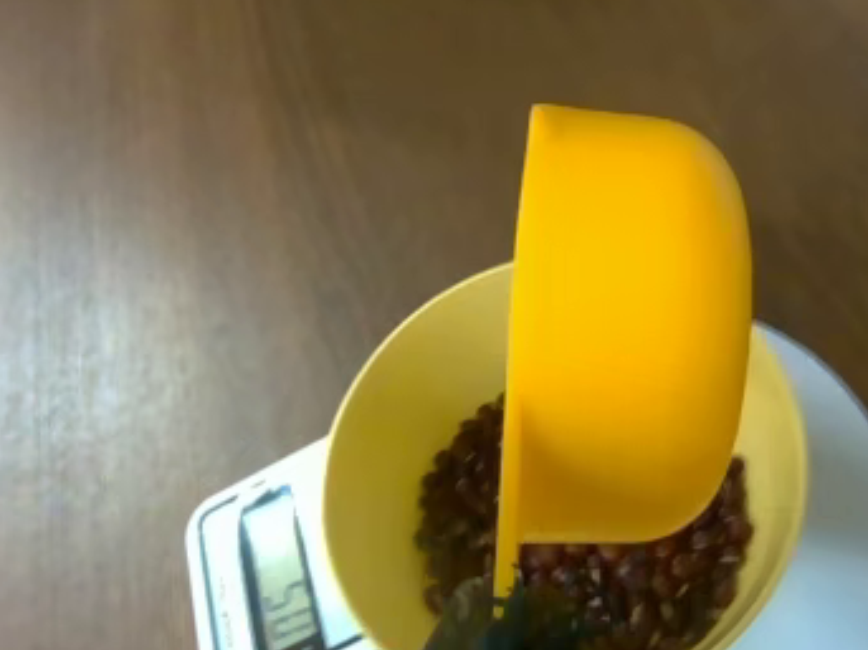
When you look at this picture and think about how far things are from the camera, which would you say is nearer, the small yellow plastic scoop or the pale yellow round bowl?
the small yellow plastic scoop
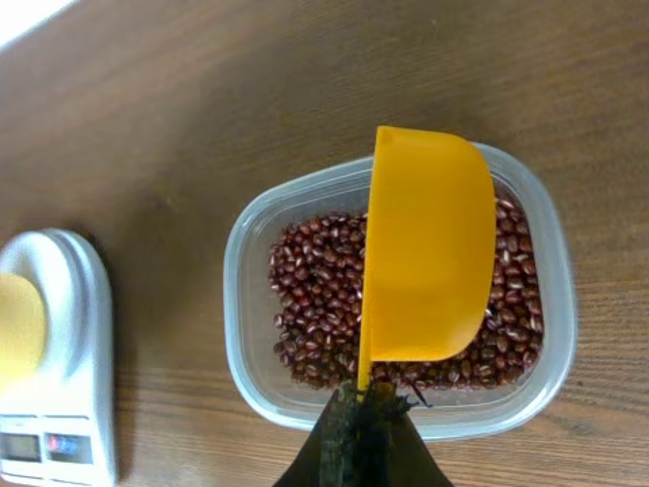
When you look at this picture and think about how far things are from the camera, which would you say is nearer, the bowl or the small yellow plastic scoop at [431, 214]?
the small yellow plastic scoop
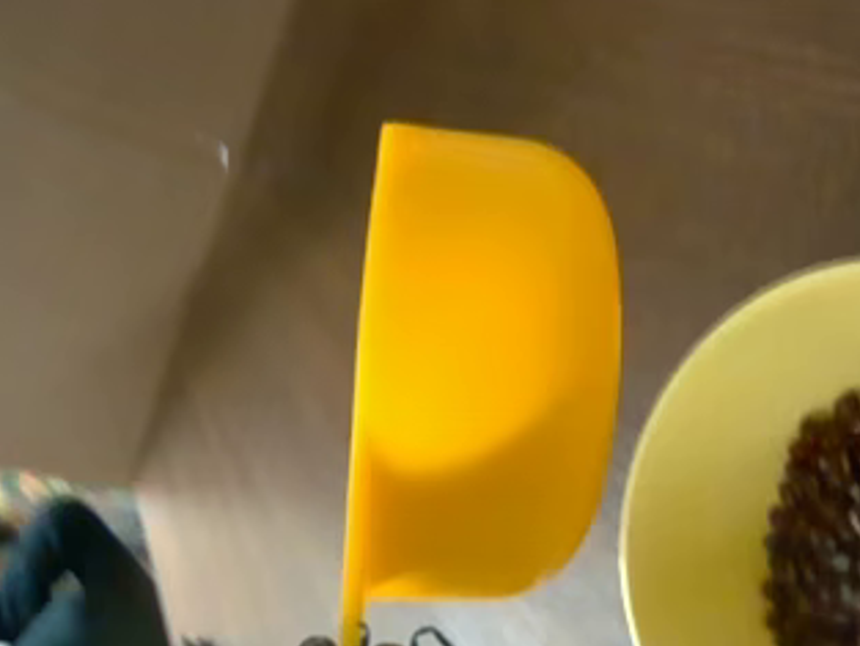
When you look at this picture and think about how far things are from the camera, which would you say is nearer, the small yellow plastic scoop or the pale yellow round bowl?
the small yellow plastic scoop
